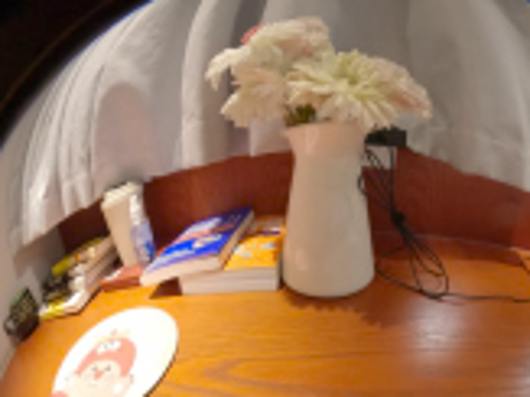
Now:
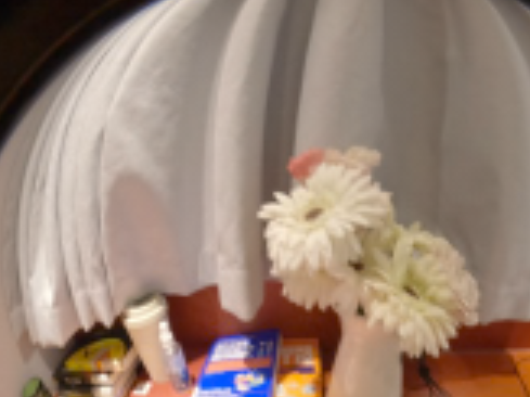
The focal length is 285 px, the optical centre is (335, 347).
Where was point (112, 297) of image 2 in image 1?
[93, 181]
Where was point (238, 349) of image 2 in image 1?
[208, 225]
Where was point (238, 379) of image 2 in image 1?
[198, 241]
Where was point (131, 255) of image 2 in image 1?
[114, 144]
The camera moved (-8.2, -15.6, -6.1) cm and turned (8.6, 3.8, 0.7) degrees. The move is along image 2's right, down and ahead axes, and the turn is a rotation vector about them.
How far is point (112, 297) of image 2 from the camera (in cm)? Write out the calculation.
Match in image 1: (93, 181)
Lens distortion: too large to triangulate
Depth ≈ 34.0 cm
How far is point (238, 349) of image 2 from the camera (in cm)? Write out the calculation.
Match in image 1: (208, 225)
Lens distortion: too large to triangulate
Depth ≈ 52.0 cm
